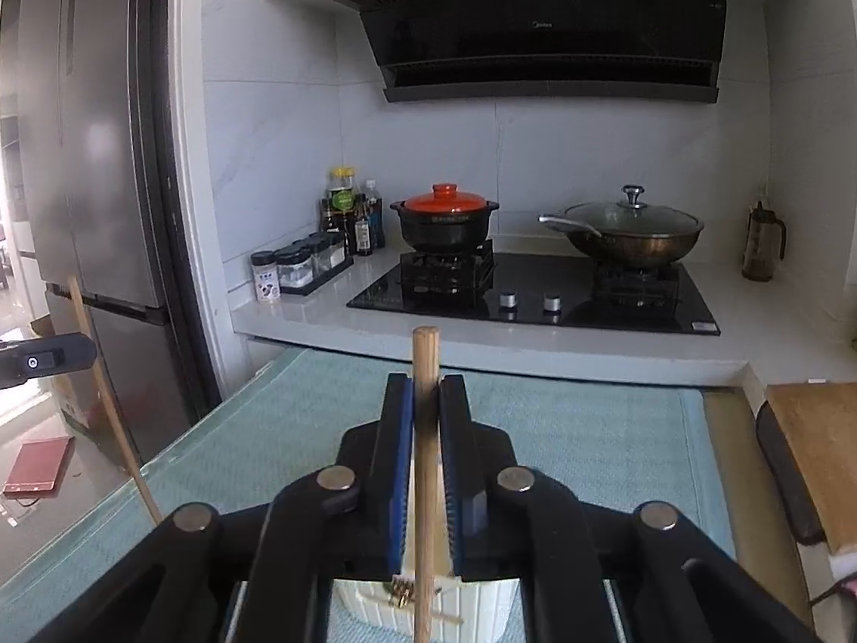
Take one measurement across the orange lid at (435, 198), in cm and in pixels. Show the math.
True size ≈ 17.3 cm
Edges: (406, 199), (482, 197)
Size in the image = sqrt((482 - 406)^2 + (199 - 197)^2) = 76 px
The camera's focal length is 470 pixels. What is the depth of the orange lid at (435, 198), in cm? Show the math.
Depth = focal length * true size / size in the image = 470 * 17.3 / 76 = 107.0 cm
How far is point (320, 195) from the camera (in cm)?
128.5
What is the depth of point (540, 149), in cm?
119.8
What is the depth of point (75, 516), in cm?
113.6
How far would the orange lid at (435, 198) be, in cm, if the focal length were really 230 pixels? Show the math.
Depth = focal length * true size / size in the image = 230 * 17.3 / 76 = 52.4 cm
